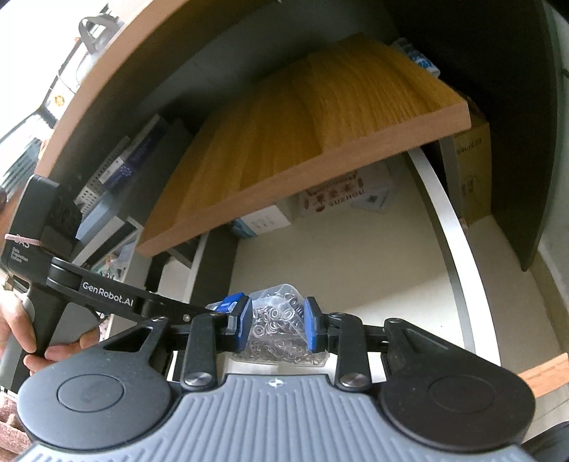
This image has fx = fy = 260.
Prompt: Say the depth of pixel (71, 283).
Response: The depth of pixel (71, 283) is 0.127 metres.

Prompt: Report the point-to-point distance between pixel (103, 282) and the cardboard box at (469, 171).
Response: The Euclidean distance from pixel (103, 282) to the cardboard box at (469, 171) measures 0.676 metres.

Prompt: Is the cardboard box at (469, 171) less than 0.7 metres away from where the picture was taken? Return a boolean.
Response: True

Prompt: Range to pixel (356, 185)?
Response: The camera's distance to pixel (356, 185) comes out to 0.368 metres.

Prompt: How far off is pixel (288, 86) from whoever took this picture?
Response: The camera is separated from pixel (288, 86) by 0.360 metres.

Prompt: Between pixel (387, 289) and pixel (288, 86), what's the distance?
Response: The Euclidean distance from pixel (387, 289) to pixel (288, 86) measures 0.317 metres.

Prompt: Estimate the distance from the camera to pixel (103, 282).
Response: The z-distance from the camera to pixel (103, 282) is 0.139 metres.

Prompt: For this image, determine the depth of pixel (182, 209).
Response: The distance from the camera to pixel (182, 209) is 0.291 metres.

